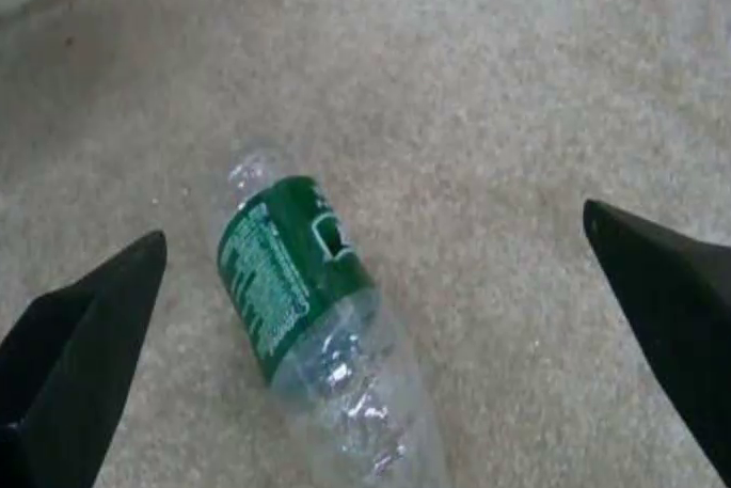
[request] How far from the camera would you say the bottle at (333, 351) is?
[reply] About 21.2cm.
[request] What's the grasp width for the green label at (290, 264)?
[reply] 5.4cm, roughly.
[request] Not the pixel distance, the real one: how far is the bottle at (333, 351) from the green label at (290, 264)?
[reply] Estimated: 3.3cm.
